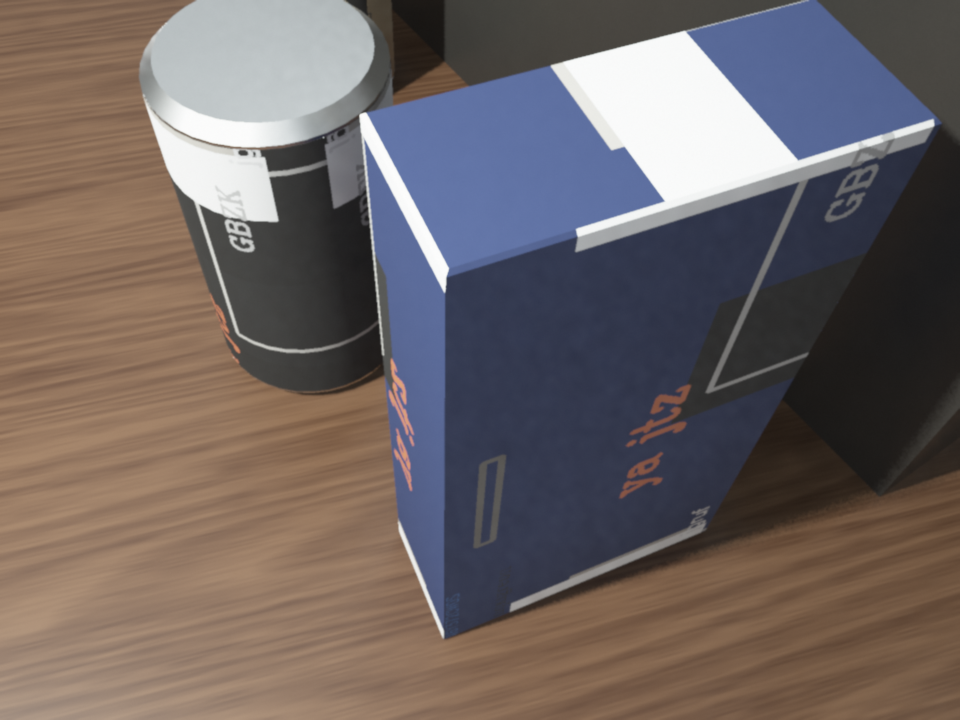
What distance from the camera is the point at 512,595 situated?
26.9 cm

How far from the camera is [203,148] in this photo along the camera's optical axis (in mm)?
229

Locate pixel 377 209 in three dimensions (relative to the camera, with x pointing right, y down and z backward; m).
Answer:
(-0.018, -0.027, -0.165)

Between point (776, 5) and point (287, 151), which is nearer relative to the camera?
point (287, 151)

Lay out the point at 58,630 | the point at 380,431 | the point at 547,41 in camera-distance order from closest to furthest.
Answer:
1. the point at 58,630
2. the point at 380,431
3. the point at 547,41

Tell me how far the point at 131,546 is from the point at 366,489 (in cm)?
7.6

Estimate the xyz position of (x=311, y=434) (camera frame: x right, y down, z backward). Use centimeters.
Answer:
(-5.8, 2.6, -31.5)

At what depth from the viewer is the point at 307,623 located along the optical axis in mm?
278

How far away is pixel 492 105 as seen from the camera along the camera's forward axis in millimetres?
155

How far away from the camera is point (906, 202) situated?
24.4 cm

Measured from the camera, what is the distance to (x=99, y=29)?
43.5 cm

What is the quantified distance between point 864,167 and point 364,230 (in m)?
0.148

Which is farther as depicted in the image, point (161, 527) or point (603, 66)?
point (161, 527)

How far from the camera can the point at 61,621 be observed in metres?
0.276

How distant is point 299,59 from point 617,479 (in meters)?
0.136

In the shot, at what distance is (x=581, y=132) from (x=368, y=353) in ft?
0.576

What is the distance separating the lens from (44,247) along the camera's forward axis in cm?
35.8
